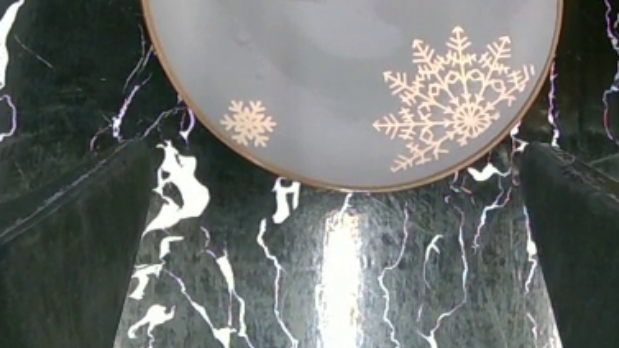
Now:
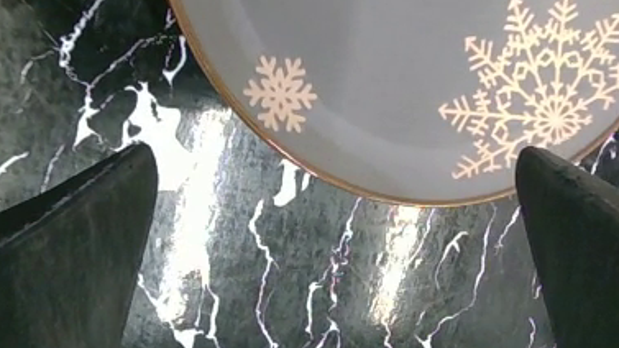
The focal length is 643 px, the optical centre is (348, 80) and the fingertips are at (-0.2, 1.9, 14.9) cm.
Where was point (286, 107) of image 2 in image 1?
[254, 131]
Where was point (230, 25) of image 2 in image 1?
[207, 82]
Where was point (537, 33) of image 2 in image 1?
[441, 61]
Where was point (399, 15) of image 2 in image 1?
[329, 64]
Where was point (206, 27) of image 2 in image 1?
[194, 89]
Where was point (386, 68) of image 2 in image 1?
[326, 100]
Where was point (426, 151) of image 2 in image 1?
[368, 154]
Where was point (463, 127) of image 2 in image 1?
[395, 135]
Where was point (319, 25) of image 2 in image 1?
[270, 77]
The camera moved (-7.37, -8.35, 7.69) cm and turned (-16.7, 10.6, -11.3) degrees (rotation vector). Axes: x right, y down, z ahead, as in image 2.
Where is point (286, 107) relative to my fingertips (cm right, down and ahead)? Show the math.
Same point in image 1: (254, 131)
Lens distortion: small
Without the rotation = (254, 131) rotated by (16.7, -10.6, 11.3) degrees = (134, -94)
Parallax in y = -94 − 107 = -201 px
Pixels from centre = -94 − 80 = -174 px
Depth = (focal length × move down − pixels from centre × move ahead) / parallax = (643 × (-8.35) − (-174) × 7.69) / (-201) = (-5369.05 − (-1338.06)) / (-201) = -4030.99 / (-201) = 20.1 cm
Right of the camera = (x − centre x) × depth / focal length = (286 − 348) × 20.1 / 643 = -1.9 cm
Down from the camera = (y − centre y) × depth / focal length = (107 − 80) × 20.1 / 643 = 0.8 cm
From the fingertips = (right, down, depth) − fingertips = (-1.9, 0.8, 20.1) − (-0.2, 1.9, 14.9) = (-1.7, -1.1, 5.2) cm
Between the fingers? no
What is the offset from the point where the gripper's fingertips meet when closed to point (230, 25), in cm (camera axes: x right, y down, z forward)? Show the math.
Same point in image 1: (207, 82)
Lens distortion: small
Without the rotation = (207, 82) rotated by (16.7, -10.6, 11.3) degrees = (87, -160)
Parallax in y = -160 − 25 = -185 px
Pixels from centre = -160 − 80 = -240 px
Depth = (focal length × move down − pixels from centre × move ahead) / parallax = (643 × (-8.35) − (-240) × 7.69) / (-185) = (-5369.05 − (-1845.6)) / (-185) = -3523.45 / (-185) = 19.0 cm
Right of the camera = (x − centre x) × depth / focal length = (230 − 348) × 19.0 / 643 = -3.5 cm
Down from the camera = (y − centre y) × depth / focal length = (25 − 80) × 19.0 / 643 = -1.6 cm
From the fingertips = (right, down, depth) − fingertips = (-3.5, -1.6, 19.0) − (-0.2, 1.9, 14.9) = (-3.3, -3.5, 4.1) cm
Between the fingers? no
